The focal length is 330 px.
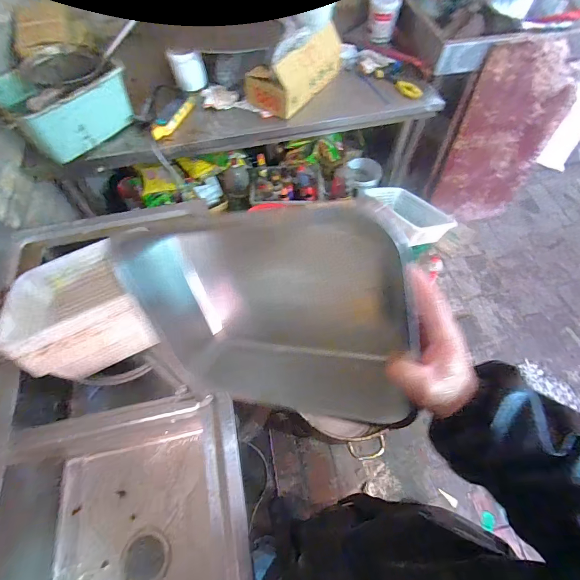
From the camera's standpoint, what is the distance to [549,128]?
1.576 m

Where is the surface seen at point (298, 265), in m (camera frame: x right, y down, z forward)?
(0.023, -0.065, 0.860)

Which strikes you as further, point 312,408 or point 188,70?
point 188,70

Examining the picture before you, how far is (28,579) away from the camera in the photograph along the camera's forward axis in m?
0.730

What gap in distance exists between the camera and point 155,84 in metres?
1.215

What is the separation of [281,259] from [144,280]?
0.413 metres

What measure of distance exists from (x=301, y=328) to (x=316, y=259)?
0.604 ft

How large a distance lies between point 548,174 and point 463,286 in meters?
1.000

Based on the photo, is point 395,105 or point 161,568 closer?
point 161,568

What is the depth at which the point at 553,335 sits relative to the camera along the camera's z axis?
1.636m

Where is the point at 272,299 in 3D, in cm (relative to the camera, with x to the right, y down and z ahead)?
(-4.4, 2.5, 84.6)

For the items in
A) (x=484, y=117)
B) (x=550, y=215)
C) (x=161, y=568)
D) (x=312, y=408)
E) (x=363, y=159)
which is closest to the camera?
(x=312, y=408)

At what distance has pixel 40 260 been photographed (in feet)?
3.125

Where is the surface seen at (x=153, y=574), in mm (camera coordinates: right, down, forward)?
(-318, 661, 766)

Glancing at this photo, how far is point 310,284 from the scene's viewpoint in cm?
86.2

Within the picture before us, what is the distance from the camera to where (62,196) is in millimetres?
1328

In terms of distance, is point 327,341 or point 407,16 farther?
point 407,16

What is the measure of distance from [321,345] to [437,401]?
0.527 m

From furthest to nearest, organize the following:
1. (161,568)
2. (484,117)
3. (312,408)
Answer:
(484,117) > (161,568) > (312,408)

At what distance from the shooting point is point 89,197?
4.918ft

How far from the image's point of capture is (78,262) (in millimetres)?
945

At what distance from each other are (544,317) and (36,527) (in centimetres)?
212.1

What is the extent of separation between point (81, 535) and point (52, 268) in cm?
68.0
